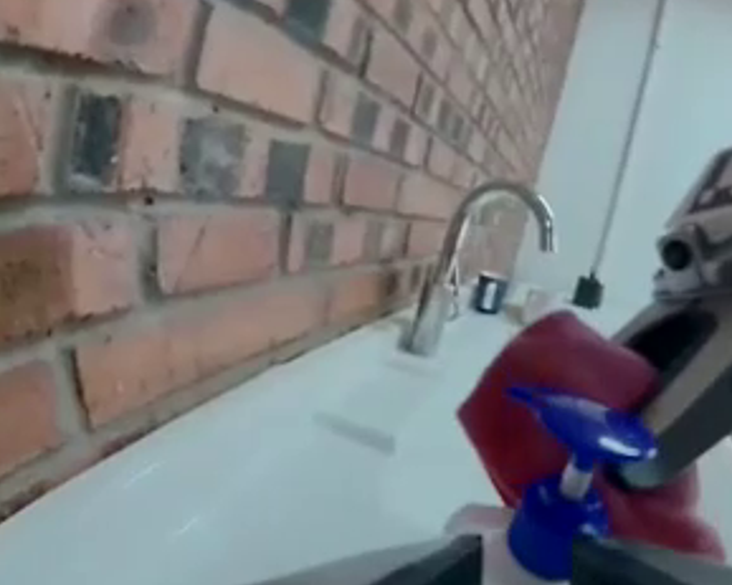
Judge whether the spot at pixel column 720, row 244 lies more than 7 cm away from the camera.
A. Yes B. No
A
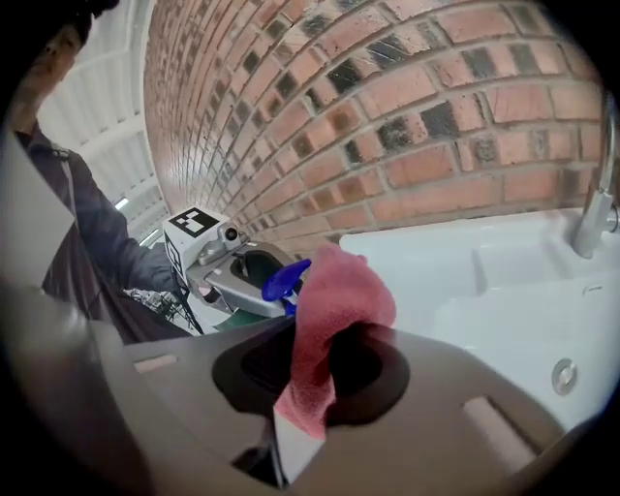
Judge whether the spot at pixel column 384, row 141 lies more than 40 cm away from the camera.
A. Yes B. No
B
